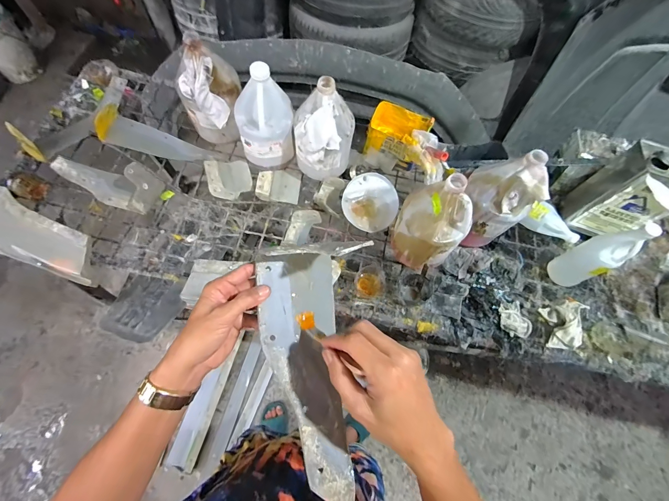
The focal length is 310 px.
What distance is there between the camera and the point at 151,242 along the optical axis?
2.707ft

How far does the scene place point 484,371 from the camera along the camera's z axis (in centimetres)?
149.9

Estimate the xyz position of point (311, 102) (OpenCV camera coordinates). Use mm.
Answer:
(-55, -349, 726)

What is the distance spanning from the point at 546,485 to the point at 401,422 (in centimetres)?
166.1

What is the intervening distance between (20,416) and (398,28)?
99.92 inches

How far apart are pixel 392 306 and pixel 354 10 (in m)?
1.472

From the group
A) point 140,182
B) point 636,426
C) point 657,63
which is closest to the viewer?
point 140,182

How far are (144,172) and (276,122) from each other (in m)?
0.369

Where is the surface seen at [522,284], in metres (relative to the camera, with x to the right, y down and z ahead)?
(0.518, 0.094, 0.847)

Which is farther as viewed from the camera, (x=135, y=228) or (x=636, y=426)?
(x=636, y=426)

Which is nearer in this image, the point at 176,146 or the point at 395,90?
the point at 176,146

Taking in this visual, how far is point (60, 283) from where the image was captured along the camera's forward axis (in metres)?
1.601

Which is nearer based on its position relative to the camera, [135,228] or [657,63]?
[135,228]

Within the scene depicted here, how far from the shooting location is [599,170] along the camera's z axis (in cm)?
82.2

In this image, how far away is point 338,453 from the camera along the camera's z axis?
1.036 feet

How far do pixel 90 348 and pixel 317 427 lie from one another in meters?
1.636

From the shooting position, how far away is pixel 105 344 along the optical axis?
4.861 ft

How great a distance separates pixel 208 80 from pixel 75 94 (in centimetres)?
52.2

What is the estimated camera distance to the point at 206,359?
336mm

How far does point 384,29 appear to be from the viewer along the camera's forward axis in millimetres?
1547

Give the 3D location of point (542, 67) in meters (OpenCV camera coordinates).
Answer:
(0.911, -0.801, 1.349)

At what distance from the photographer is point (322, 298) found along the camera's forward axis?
0.385 meters

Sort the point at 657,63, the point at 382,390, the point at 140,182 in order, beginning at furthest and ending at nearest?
the point at 657,63, the point at 140,182, the point at 382,390
